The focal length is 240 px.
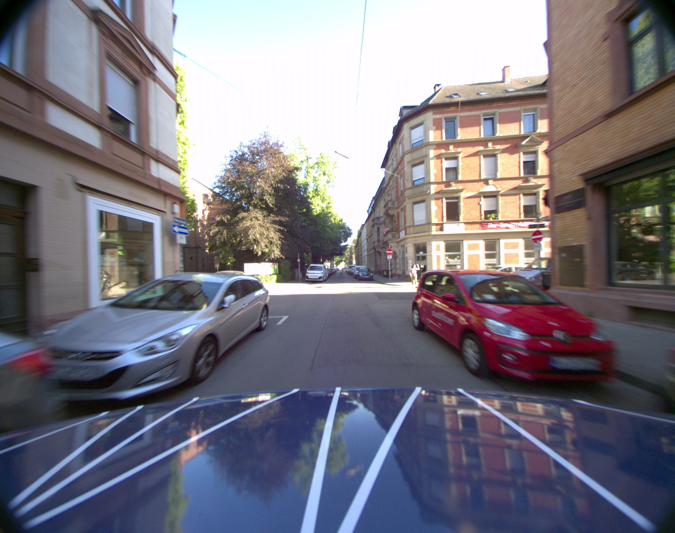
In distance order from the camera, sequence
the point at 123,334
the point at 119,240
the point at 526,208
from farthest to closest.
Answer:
the point at 526,208 → the point at 119,240 → the point at 123,334

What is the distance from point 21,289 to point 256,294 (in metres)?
4.17

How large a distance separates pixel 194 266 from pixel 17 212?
3618 cm

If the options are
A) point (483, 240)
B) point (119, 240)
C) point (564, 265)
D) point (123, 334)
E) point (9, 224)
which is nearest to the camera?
point (123, 334)

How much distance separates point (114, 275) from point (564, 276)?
1237 centimetres

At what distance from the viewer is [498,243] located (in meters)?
20.0

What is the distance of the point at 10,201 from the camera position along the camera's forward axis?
173 inches

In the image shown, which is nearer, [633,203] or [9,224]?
[9,224]

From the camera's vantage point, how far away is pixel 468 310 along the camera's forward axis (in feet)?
12.0

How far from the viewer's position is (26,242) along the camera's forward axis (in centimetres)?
442

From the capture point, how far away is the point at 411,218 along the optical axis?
851 inches

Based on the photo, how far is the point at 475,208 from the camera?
19.9m

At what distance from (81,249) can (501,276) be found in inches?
796

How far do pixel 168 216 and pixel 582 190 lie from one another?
470 inches

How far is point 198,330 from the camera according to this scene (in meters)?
3.39

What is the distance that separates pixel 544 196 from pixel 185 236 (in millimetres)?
11641

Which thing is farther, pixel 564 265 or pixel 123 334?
pixel 564 265

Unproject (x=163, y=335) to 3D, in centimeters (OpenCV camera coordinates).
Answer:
(-228, 86, 308)

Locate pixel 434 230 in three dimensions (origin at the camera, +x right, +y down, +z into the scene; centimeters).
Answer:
(814, -328, 2024)

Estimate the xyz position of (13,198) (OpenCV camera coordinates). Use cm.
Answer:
(-599, -130, 437)

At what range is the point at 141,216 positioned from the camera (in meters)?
6.81

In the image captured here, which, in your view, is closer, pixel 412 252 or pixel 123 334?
pixel 123 334

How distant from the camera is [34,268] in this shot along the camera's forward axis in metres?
4.42
